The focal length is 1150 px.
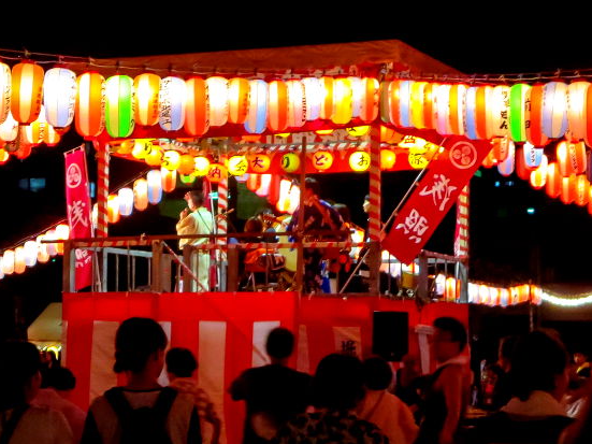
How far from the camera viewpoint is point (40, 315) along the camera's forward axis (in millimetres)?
36038

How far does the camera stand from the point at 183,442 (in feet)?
15.8

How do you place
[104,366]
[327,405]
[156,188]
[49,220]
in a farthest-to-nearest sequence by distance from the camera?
1. [49,220]
2. [156,188]
3. [104,366]
4. [327,405]

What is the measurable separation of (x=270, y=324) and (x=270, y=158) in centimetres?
593

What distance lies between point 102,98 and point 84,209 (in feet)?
8.49

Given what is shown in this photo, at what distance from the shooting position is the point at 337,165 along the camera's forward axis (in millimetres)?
19340

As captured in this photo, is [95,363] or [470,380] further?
[95,363]

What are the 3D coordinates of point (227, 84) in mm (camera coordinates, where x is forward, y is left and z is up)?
(13917, 834, 1665)

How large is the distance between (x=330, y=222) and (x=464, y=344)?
7695 mm

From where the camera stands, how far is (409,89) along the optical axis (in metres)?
14.3

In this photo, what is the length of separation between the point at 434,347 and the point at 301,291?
613 centimetres

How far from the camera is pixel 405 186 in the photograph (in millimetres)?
38645

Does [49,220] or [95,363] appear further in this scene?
[49,220]

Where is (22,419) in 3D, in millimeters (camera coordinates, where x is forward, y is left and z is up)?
(4812, 1162, -838)

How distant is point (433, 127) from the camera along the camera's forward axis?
1452cm

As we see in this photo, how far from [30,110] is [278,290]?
3.90 m

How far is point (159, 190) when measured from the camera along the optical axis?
22116mm

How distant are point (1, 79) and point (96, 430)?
8.81 meters

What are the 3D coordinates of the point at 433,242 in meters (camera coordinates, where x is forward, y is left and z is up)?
(40.68, -4.87, -0.73)

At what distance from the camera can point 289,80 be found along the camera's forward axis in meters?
14.2

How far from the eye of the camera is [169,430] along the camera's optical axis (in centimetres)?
476

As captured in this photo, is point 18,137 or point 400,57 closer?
point 400,57

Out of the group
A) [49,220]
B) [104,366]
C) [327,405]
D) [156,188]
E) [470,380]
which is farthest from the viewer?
[49,220]
